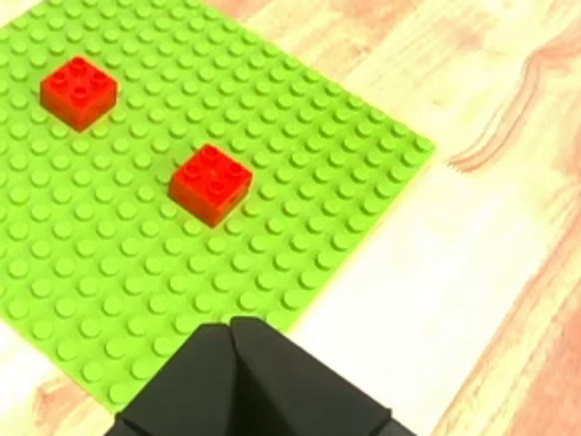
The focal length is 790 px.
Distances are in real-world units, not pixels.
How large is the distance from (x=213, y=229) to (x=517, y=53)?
0.895 ft

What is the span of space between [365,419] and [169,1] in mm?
481

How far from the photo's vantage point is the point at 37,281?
0.370 metres

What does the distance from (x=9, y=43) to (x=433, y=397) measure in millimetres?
316

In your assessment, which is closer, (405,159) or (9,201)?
(9,201)

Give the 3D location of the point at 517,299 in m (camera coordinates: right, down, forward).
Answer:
(0.117, 0.043, 0.440)

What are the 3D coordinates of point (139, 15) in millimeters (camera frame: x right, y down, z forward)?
(-98, -132, 502)

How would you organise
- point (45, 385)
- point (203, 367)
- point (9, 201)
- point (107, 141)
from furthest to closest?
point (107, 141) → point (9, 201) → point (45, 385) → point (203, 367)

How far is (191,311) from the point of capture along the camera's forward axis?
383mm

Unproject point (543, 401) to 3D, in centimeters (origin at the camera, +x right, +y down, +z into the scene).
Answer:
(12.0, 8.9, 40.7)

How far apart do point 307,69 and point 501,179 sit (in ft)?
0.440

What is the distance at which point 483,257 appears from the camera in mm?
451

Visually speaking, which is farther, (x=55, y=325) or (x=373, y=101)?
(x=373, y=101)

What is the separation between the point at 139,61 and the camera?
480 millimetres

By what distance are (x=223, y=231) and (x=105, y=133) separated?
9.0 centimetres

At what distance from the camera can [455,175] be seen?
0.484 metres

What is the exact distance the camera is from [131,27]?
1.619 feet

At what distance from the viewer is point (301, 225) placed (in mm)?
431

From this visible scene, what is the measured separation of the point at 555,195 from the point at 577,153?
4.3cm

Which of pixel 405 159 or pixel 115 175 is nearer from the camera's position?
pixel 115 175

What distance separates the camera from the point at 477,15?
22.99 inches

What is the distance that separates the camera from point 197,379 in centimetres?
8.3

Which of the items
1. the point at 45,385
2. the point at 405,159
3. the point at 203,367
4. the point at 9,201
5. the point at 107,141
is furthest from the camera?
the point at 405,159
